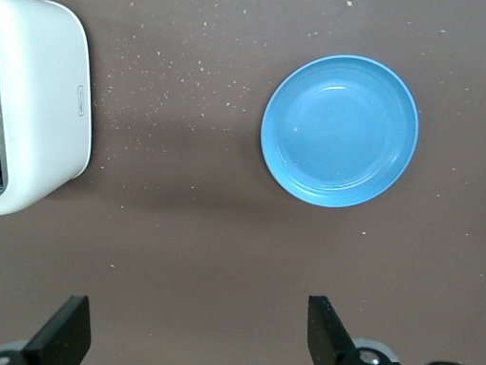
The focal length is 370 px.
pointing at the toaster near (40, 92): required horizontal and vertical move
left 0.171 meters / up 0.115 meters
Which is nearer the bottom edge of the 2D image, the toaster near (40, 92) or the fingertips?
the fingertips
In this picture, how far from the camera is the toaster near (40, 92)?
0.363 meters
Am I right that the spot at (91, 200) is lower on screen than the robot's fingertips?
no
